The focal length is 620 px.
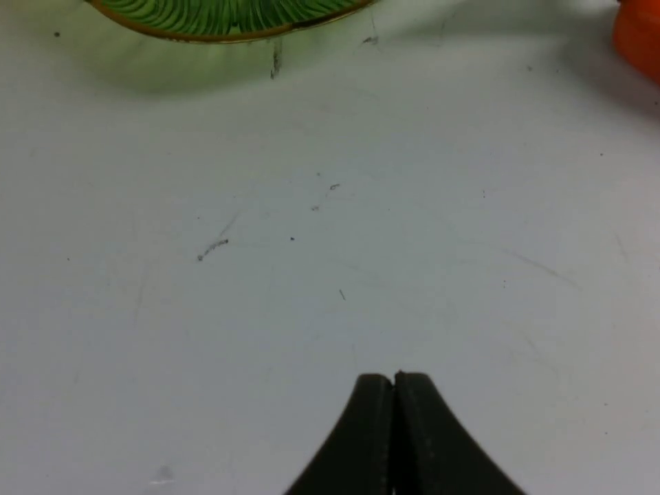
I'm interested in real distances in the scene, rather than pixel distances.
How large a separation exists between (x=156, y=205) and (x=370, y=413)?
24.9cm

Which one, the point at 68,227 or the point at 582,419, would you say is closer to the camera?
the point at 582,419

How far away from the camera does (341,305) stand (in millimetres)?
292

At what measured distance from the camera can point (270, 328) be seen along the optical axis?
298mm

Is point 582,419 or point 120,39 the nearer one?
point 582,419

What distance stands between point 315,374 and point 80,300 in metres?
0.13

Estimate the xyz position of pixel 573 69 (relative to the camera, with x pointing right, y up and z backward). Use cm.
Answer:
(11.3, 8.3, -28.6)

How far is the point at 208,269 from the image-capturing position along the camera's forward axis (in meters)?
0.31

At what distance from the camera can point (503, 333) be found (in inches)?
10.80

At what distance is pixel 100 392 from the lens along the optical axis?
31.3cm

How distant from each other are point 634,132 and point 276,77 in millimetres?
173

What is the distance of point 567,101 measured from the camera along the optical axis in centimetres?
28.4

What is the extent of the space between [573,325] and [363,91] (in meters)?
0.15

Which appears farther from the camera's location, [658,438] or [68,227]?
[68,227]

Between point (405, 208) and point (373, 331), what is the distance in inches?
2.34

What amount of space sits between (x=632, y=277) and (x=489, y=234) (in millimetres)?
65

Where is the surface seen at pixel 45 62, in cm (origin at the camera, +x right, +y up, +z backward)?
(-15.2, 9.9, -35.0)

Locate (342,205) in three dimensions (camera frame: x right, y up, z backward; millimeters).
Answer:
(6, 20, -300)

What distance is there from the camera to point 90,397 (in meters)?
0.31

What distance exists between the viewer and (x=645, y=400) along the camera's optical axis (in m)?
0.26

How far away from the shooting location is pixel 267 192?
0.31 metres
